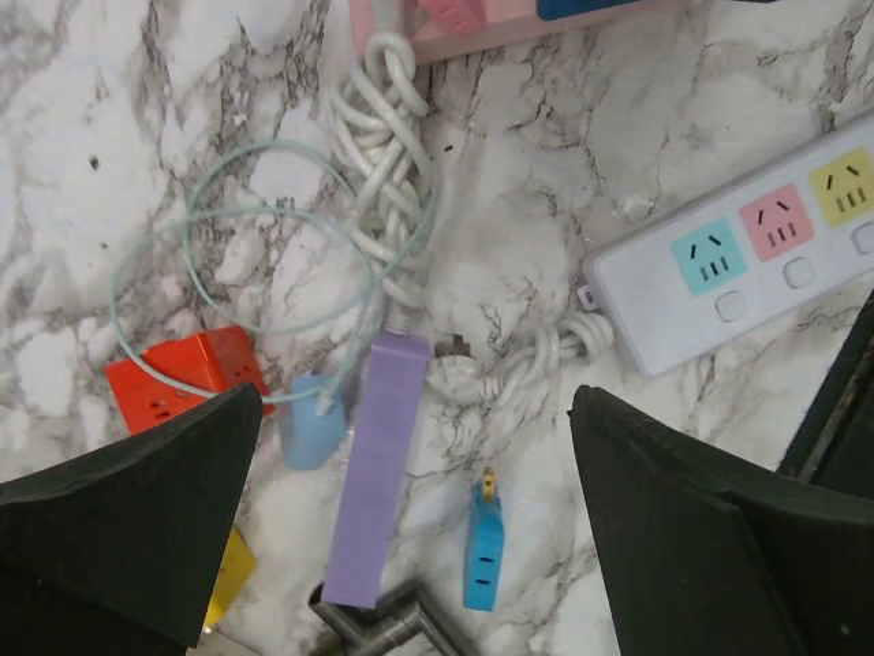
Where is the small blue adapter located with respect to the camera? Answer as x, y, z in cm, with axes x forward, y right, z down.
(28.3, 2.2, 11.7)
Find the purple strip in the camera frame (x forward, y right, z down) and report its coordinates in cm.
(28.2, -3.4, 6.9)
